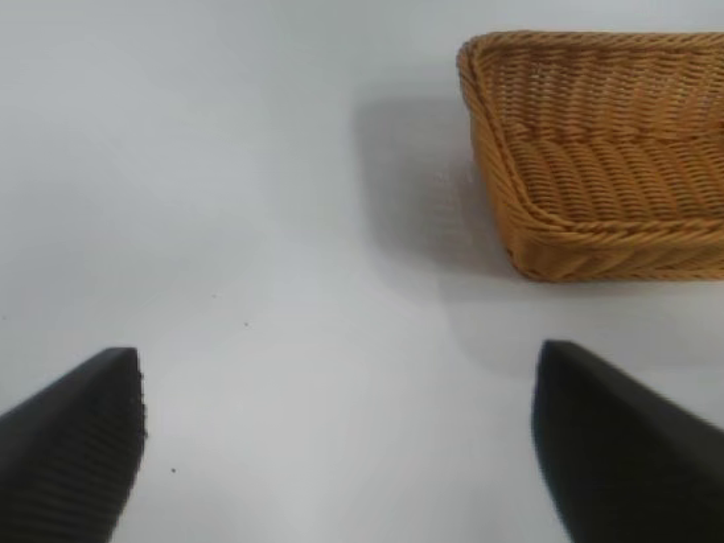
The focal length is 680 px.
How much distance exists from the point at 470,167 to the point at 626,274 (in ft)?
0.469

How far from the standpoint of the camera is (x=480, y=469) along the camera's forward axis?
383 mm

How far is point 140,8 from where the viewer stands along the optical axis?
2.003 feet

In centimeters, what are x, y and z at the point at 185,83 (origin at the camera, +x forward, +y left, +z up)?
(55.5, 14.5, 15.4)

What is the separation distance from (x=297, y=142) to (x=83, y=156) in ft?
0.519

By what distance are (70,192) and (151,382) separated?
16.6cm

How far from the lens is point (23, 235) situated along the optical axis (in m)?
0.448

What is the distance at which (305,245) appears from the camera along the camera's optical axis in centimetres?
46.6

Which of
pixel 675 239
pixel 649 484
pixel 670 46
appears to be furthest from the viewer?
pixel 670 46

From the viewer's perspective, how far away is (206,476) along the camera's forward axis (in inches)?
14.40

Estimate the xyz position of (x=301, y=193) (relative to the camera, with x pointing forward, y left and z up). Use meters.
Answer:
(0.494, 0.044, 0.057)

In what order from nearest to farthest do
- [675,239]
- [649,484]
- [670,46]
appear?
[649,484]
[675,239]
[670,46]

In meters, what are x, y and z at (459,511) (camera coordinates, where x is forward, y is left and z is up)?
(0.368, -0.051, -0.127)

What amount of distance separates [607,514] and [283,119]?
1.568ft

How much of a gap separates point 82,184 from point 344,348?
0.737 ft

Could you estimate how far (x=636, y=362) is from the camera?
43.5 cm

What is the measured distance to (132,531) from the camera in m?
0.346

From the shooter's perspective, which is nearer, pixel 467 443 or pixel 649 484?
pixel 649 484

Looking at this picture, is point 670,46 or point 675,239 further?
point 670,46

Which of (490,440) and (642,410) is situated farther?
(490,440)

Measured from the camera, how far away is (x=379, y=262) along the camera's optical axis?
0.463 m

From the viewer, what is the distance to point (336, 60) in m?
0.592

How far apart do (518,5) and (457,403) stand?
0.440 meters
